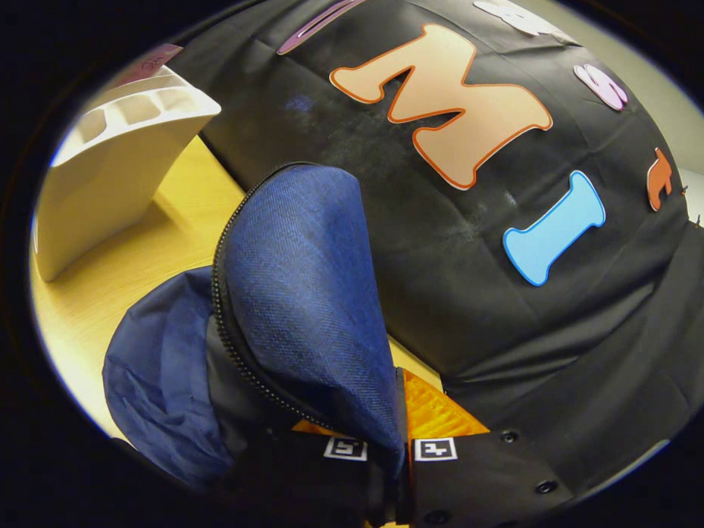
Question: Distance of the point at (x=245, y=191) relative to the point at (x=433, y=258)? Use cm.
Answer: 42.0cm

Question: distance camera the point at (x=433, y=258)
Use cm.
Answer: 41.6cm

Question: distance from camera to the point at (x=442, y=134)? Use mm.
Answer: 339mm

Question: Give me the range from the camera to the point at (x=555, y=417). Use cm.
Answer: 34.9cm

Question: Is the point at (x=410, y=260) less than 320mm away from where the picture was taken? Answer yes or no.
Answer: no

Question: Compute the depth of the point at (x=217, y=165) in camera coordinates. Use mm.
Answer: 452mm

